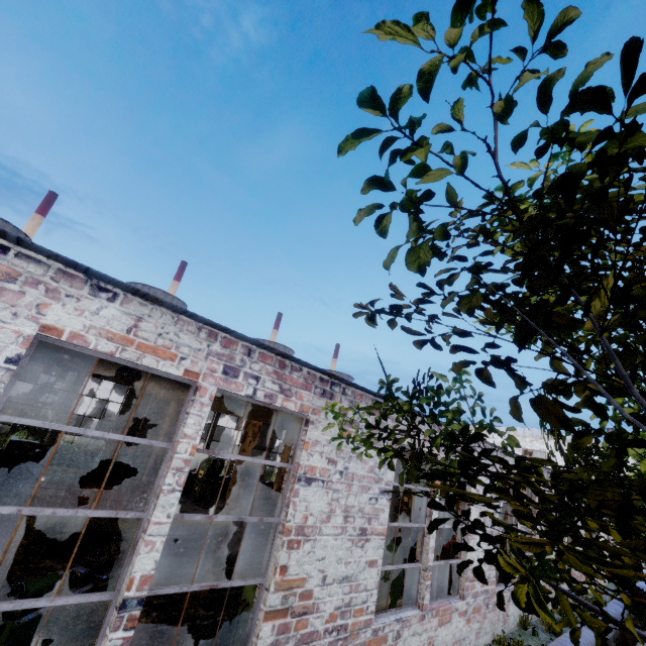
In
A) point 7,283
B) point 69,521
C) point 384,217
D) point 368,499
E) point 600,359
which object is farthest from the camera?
point 69,521

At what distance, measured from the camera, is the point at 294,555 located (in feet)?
16.0

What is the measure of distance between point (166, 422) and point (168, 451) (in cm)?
972

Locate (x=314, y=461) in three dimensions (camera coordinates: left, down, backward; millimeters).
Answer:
(141, 2279, -5305)

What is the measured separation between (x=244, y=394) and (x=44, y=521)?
9363mm

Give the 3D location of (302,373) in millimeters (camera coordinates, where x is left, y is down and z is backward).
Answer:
(341, 839, -5316)

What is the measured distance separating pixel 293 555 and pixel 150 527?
7.42 feet

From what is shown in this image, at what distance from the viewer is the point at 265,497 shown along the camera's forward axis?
18250 mm

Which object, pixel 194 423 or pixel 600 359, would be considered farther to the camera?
pixel 194 423

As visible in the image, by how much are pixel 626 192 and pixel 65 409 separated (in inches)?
653

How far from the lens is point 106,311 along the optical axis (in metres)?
3.56

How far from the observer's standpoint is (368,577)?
19.3 feet

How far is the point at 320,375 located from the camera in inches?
220

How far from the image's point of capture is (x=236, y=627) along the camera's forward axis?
15.0ft

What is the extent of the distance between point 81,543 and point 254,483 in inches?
194

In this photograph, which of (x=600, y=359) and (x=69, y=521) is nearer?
(x=600, y=359)

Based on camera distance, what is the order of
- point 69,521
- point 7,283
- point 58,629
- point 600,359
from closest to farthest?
point 600,359
point 7,283
point 58,629
point 69,521

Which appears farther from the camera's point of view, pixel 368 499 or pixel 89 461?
pixel 89 461

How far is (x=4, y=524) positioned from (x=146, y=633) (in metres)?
5.39

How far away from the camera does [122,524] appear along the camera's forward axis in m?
10.3

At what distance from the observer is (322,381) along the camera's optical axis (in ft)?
18.4

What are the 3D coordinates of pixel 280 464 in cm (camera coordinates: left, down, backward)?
(66, 220, -500)

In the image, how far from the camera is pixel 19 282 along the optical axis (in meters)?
3.11
